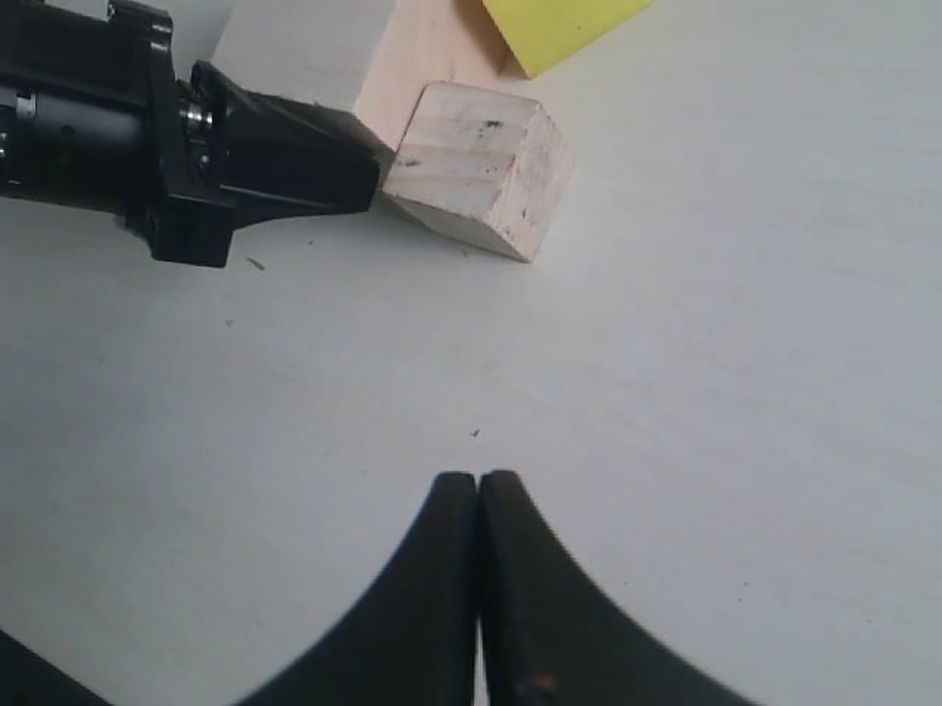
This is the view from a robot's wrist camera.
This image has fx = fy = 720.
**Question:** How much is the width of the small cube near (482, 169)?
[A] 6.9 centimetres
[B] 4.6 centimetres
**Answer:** [A] 6.9 centimetres

